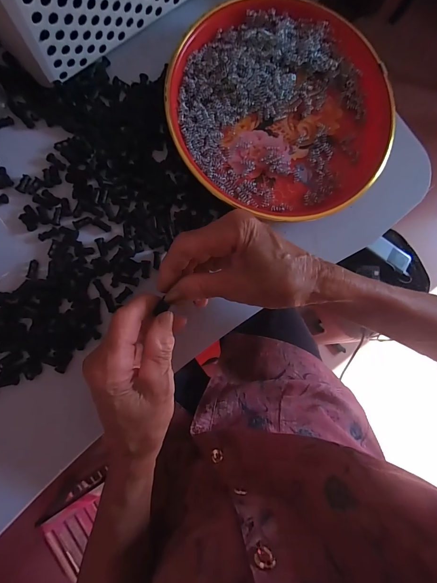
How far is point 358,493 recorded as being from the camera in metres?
0.223

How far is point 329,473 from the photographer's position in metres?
0.242

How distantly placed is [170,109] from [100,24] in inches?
3.47

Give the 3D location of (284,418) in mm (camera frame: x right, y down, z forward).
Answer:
(86, 166, 393)

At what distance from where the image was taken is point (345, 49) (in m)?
0.302

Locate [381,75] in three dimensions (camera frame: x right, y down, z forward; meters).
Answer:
(0.162, -0.215, 0.295)

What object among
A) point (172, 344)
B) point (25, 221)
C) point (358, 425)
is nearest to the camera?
point (172, 344)

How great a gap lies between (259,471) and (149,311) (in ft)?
0.670

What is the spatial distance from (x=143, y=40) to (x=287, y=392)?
454mm

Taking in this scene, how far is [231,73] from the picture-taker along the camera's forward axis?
0.923ft

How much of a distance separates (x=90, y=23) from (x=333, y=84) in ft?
0.785

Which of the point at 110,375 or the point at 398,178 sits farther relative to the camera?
the point at 398,178

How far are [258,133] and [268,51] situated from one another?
0.074 metres

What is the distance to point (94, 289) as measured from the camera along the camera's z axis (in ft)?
0.881

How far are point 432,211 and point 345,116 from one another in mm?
1538

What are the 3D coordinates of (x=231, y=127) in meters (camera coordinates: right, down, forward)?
(0.013, -0.164, 0.294)

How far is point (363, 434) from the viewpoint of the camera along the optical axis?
0.429 m

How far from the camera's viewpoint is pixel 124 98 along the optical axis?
11.16 inches

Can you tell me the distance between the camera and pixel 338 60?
300mm

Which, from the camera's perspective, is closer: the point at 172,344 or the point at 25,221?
the point at 172,344

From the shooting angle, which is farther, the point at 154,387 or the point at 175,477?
the point at 175,477

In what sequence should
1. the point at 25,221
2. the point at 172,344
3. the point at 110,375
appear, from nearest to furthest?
the point at 110,375, the point at 172,344, the point at 25,221

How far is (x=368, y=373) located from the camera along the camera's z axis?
2.811ft
